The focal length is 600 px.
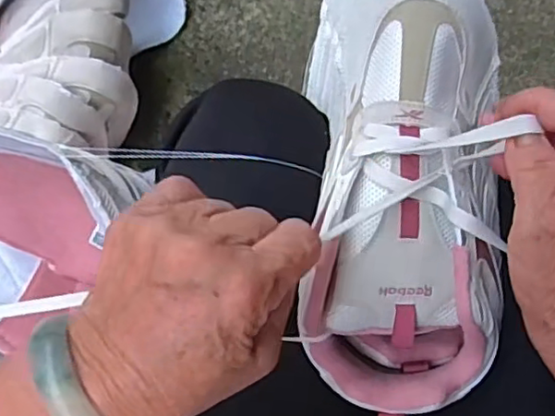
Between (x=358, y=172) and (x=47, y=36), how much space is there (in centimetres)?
57.4

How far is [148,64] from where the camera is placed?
3.008 ft

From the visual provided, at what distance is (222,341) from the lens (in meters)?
0.228

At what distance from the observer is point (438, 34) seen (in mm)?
308

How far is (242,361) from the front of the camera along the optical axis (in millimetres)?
234

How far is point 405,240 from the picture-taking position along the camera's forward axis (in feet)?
1.006

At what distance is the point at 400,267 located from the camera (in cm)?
30.8

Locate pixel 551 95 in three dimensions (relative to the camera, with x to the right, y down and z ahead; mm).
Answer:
(119, -49, 245)

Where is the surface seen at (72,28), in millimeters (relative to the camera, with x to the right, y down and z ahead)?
(-218, -199, 761)

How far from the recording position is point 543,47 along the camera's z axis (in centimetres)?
76.7

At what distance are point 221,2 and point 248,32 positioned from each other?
6.0cm

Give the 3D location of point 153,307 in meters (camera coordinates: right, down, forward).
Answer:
(-0.042, 0.037, 0.228)

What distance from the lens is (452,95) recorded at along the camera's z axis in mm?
320

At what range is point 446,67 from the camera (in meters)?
0.315

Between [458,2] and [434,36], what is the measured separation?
0.078 feet

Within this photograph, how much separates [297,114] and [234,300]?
8.19 inches
